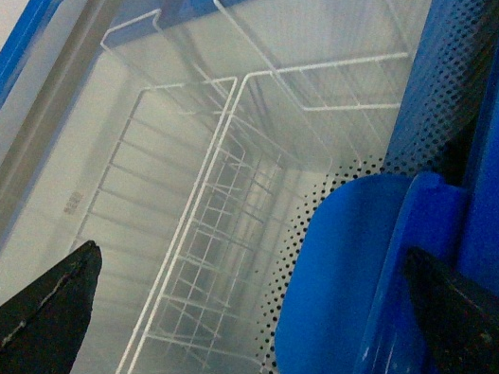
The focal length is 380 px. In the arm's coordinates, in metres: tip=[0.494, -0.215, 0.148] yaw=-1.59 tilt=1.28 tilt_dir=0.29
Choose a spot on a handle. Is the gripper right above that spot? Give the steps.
Handle: at (340, 287)
Where the gripper would land: (308, 286)
Offset right in the picture ≈ 0.011 m
Offset up in the picture ≈ -0.004 m
Picture right, in the arm's axes = (cos(yaw), sin(yaw)) = (cos(-1.59), sin(-1.59)) = (-0.019, -1.000)
Picture up, in the arm's axes = (-sin(yaw), cos(yaw)) = (1.000, -0.019)
Move = offset right × picture right + offset up × picture up = 0.011 × (-0.019, -1.000) + (-0.004) × (1.000, -0.019) = (-0.004, -0.011) m
Target = tip + move = (0.494, -0.215) + (-0.004, -0.011) = (0.490, -0.226) m
Distance to move = √((-0.004)² + (-0.011)²) = 0.012 m
Lined up (within 0.02 m)? 0.012 < 0.02, so yes
